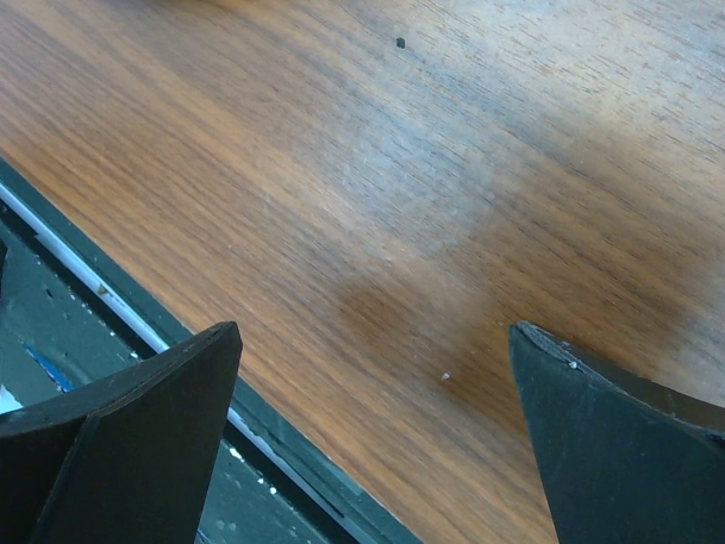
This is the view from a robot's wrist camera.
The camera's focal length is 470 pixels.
**Question:** Which sits closer to the camera, point (x=27, y=114) or point (x=610, y=488), in this frame?
**Answer:** Closer: point (x=610, y=488)

**Question:** nearer the camera? point (x=637, y=485) or point (x=112, y=167)
**Answer:** Point (x=637, y=485) is closer to the camera.

**Question:** quick check: point (x=341, y=168) or point (x=45, y=421) closer to cam?
**Answer:** Point (x=45, y=421) is the nearer one.

**Question:** In three-dimensional space, how far apart are point (x=45, y=421) and point (x=341, y=168)?
**Answer:** My estimate is 11.9 cm.

**Question:** Compute the norm of the vector from point (x=610, y=488) to point (x=637, y=485).
**Answer:** Roughly 1.0 cm.

